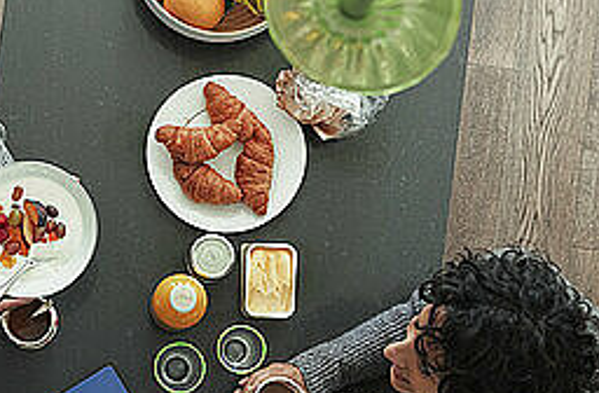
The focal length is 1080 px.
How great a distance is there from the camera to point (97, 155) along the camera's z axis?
66.1 inches

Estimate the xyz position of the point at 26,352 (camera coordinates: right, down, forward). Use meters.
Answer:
(-0.42, 0.24, 1.62)

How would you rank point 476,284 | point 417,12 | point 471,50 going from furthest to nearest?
point 471,50 > point 476,284 > point 417,12

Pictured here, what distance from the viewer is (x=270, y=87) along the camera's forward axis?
1715 millimetres

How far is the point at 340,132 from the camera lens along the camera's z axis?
5.53ft

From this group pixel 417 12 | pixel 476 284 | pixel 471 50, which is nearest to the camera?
pixel 417 12

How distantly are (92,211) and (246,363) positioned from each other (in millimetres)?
332

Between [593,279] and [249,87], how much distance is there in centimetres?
118

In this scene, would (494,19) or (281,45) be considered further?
(494,19)

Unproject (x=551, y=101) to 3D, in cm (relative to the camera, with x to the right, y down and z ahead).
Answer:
(58, -22, 261)

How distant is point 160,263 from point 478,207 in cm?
108

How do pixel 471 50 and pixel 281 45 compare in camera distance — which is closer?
pixel 281 45

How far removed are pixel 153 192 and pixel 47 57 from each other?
0.90 feet

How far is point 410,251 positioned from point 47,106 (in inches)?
24.2

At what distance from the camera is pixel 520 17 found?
2.62 meters

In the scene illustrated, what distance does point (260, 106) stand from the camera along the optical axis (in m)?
1.70

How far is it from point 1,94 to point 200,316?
0.47 meters

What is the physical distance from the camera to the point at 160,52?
172cm

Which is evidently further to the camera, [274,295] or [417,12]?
[274,295]

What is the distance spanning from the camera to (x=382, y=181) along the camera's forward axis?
5.67 feet

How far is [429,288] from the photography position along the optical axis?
5.36 feet

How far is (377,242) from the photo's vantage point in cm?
172

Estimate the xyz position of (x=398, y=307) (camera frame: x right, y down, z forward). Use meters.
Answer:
(0.15, 0.17, 1.71)
